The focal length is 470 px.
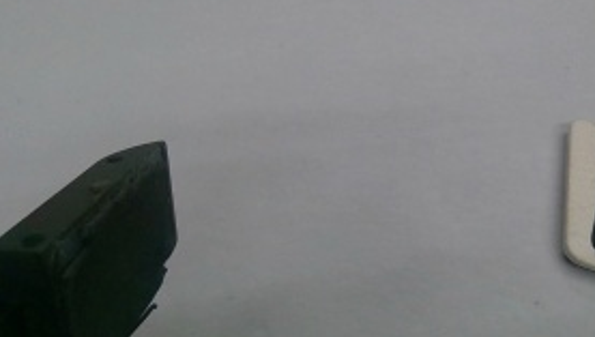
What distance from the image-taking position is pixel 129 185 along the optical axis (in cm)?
7.9

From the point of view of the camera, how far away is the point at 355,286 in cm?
13.0

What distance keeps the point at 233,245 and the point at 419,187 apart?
0.061 m

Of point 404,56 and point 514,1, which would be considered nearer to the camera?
point 404,56

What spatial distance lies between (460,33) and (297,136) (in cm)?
9.0

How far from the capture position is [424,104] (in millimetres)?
169

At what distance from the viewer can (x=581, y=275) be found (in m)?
0.131

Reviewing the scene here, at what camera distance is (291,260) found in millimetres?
134

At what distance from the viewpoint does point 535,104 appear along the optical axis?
0.170m

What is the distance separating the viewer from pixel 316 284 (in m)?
0.130

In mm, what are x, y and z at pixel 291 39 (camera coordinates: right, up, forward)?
(-2, 52, 187)

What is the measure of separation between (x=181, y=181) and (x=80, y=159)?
3.4 centimetres

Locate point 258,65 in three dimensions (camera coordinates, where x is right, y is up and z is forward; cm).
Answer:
(-1.4, 3.9, 17.9)

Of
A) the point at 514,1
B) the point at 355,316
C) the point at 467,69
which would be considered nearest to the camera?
the point at 355,316

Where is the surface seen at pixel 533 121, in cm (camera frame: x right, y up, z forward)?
(8.7, 1.7, 16.5)

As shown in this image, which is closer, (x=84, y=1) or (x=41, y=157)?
(x=41, y=157)

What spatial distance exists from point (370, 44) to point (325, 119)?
45mm

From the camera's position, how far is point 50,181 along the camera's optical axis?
0.149 m

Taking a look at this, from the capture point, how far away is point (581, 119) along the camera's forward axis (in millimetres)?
165

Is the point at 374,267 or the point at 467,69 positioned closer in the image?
the point at 374,267

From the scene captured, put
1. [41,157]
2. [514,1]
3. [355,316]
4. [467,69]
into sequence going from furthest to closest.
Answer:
[514,1]
[467,69]
[41,157]
[355,316]

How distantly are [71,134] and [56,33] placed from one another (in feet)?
0.176
